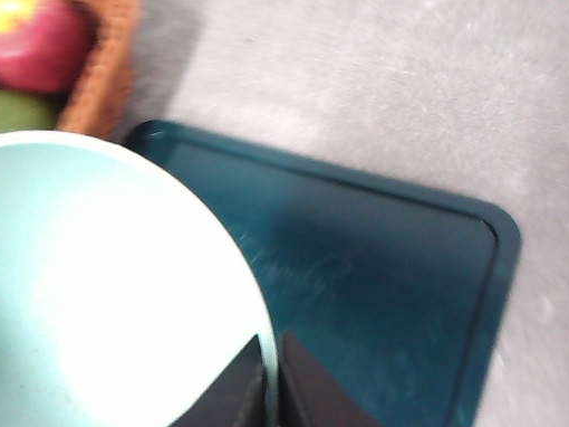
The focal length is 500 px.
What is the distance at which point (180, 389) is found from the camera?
15.8 cm

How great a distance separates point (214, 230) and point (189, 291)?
50mm

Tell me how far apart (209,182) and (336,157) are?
3.47 inches

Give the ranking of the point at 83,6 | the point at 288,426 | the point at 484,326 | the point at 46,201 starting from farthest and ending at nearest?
the point at 83,6, the point at 484,326, the point at 46,201, the point at 288,426

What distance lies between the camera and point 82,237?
0.154 m

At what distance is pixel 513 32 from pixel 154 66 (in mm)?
254

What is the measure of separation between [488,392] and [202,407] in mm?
244

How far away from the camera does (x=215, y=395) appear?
3.53 inches

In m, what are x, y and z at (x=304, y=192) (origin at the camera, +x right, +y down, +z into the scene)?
(0.013, -0.014, 0.331)

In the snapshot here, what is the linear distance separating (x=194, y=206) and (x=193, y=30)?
1.024 ft

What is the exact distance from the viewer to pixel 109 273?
0.526 feet

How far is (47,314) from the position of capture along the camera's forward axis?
16.2 centimetres

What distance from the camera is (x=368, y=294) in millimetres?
305

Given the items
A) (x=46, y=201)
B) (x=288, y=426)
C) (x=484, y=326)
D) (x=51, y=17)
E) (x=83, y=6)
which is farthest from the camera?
(x=83, y=6)

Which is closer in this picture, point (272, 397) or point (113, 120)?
point (272, 397)

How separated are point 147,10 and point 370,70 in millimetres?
184

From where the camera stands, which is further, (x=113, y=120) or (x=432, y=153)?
(x=113, y=120)

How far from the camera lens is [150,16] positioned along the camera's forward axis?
398mm

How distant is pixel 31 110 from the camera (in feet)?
1.052

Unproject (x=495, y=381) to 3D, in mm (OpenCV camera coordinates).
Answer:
(118, 94, 283)

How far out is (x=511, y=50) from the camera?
1.120ft

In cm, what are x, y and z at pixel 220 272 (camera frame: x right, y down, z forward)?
(-1.8, 1.7, 14.2)

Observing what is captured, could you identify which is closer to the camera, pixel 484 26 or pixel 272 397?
pixel 272 397
